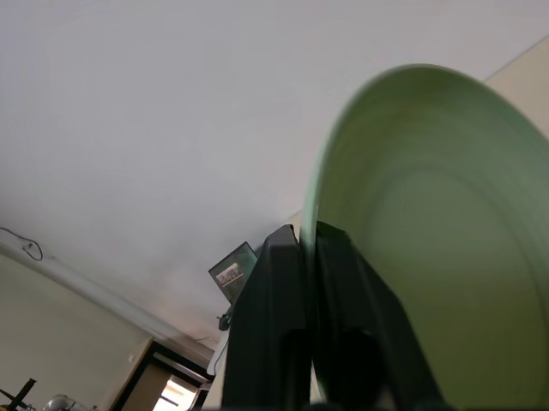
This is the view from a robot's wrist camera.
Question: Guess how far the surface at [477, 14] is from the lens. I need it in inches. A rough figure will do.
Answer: Roughly 18 inches from the viewpoint.

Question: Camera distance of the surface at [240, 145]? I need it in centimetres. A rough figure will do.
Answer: Somewhere near 82 centimetres.

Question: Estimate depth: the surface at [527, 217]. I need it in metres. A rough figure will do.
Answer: Its depth is about 0.17 metres.

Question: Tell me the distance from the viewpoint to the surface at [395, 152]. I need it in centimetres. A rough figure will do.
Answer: About 14 centimetres.

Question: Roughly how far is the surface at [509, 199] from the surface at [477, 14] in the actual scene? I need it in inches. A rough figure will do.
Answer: They're about 16 inches apart.

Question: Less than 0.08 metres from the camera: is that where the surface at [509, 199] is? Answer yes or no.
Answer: No.

